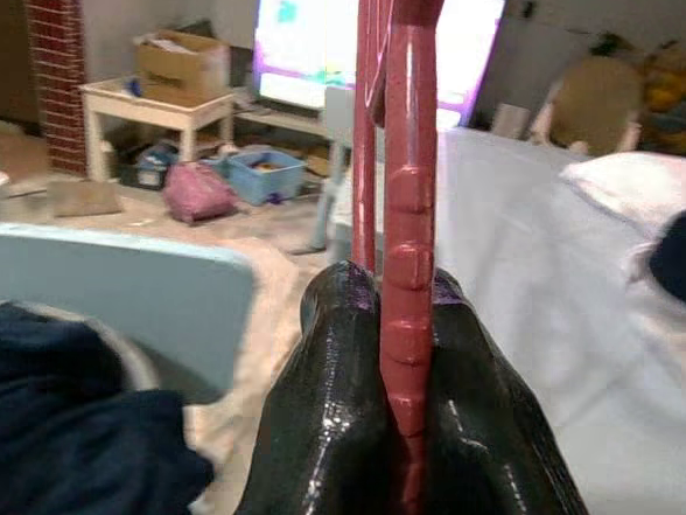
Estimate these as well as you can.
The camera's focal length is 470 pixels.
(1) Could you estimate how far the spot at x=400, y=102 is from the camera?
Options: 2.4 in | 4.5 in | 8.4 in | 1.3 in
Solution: 2.4 in
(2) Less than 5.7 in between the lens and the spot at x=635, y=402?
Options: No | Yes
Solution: No
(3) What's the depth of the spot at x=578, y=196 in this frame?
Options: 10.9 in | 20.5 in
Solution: 20.5 in
